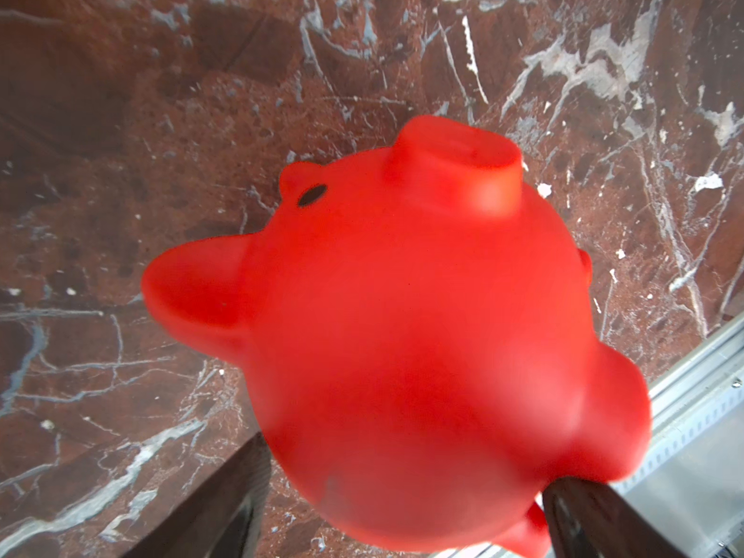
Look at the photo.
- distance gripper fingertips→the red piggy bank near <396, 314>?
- 54 millimetres
